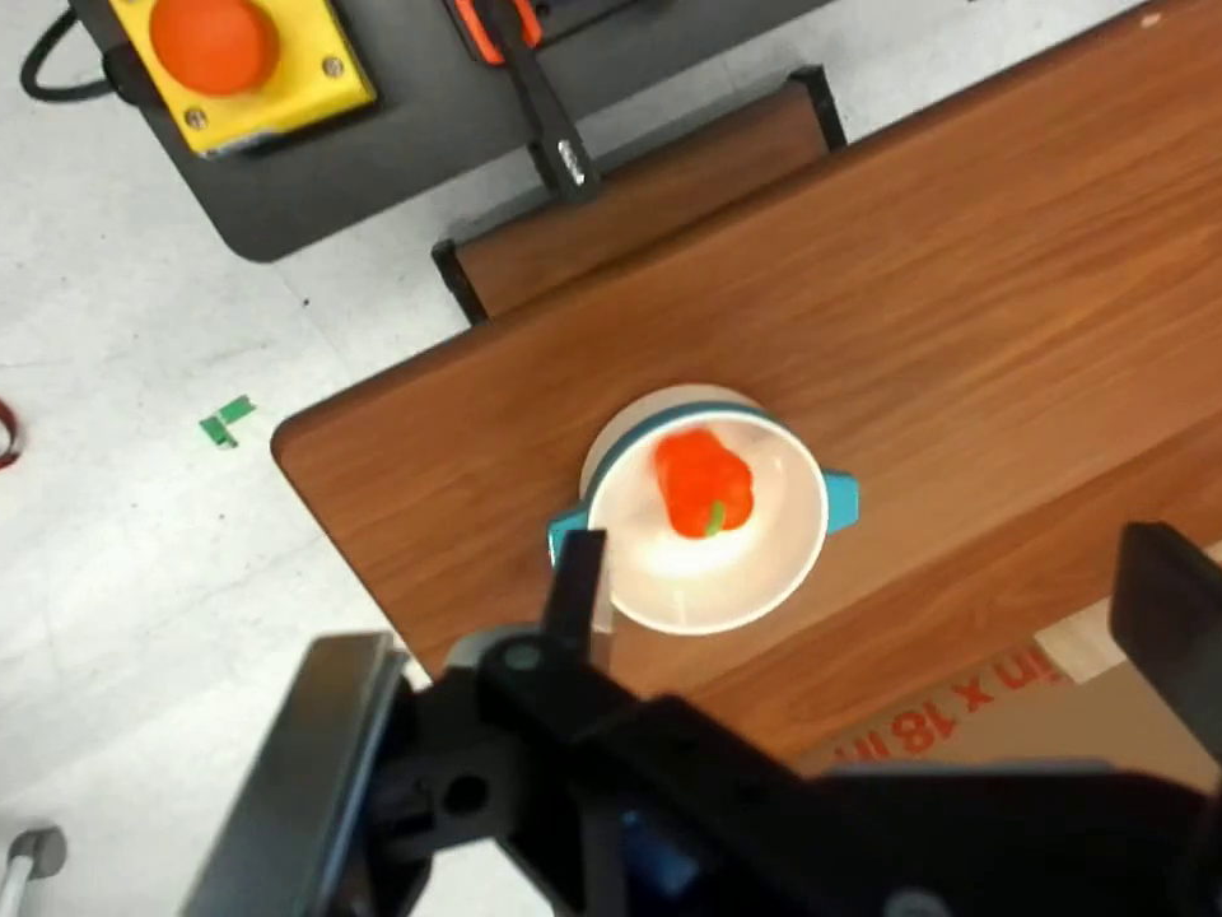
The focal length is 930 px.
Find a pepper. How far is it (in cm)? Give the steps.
Pixel: (707, 479)
Edge pixels: (661, 493), (749, 469)
Span in pixels = sqrt((749 - 661)**2 + (493 - 469)**2) = 91 px
Physical span ~ 4.7 cm
Depth = focal length * physical span / span in pixels = 930 * 4.7 / 91 = 48.0 cm
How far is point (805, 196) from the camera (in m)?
0.487
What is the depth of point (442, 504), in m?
0.503
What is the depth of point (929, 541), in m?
0.594
